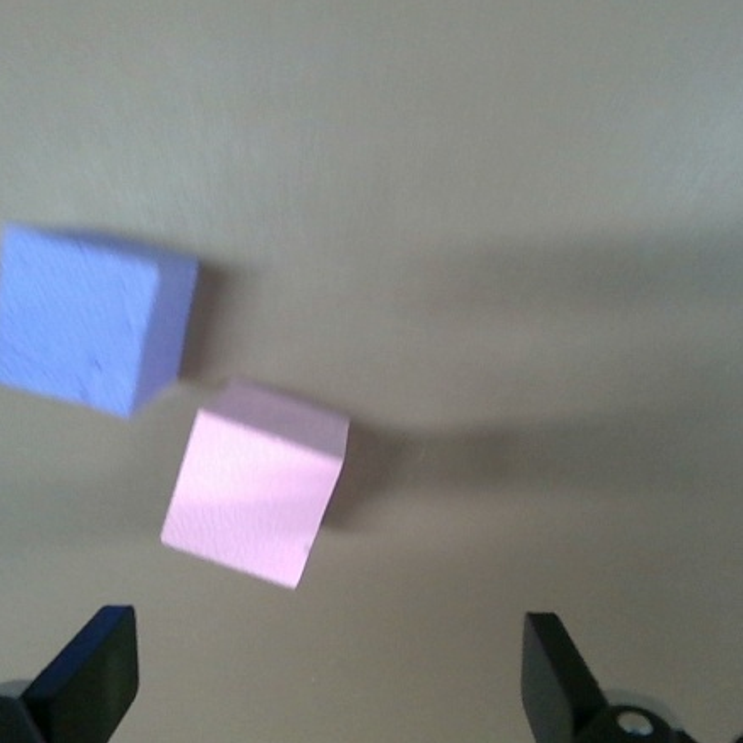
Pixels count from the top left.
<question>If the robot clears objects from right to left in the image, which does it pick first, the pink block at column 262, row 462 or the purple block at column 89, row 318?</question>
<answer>The pink block.</answer>
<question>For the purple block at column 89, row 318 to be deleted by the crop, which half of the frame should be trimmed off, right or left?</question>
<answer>Left.</answer>
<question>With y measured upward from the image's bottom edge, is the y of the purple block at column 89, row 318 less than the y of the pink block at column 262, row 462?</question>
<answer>No.</answer>
